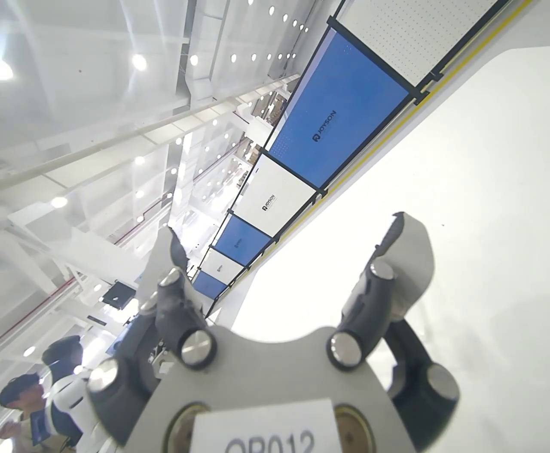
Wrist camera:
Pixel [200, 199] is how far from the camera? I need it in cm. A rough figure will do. 912 cm
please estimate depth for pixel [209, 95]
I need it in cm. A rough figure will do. 909 cm
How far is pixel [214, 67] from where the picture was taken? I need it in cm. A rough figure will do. 847 cm
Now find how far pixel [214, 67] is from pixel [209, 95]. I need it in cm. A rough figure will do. 115 cm
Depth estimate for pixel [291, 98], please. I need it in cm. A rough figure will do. 215 cm
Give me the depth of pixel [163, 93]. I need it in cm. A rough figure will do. 722 cm
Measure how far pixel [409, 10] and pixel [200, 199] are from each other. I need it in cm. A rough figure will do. 903 cm
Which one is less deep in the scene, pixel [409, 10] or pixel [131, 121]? Pixel [409, 10]
